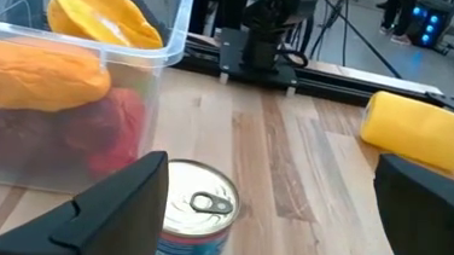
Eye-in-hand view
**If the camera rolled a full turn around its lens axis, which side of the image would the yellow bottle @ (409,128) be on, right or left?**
right

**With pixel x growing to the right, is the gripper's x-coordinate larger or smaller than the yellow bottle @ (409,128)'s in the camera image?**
smaller

